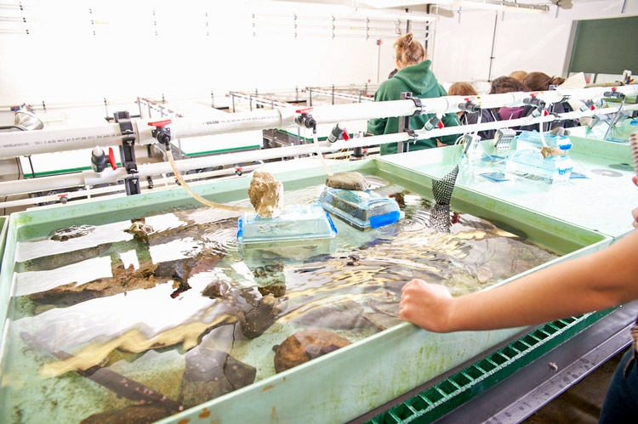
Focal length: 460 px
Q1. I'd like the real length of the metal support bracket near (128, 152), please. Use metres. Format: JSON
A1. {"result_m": 0.27}

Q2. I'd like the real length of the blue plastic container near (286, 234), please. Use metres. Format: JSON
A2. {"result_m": 0.29}

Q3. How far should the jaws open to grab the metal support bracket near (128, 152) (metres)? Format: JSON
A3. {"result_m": 0.05}

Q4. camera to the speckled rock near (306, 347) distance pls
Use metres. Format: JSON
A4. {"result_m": 0.94}

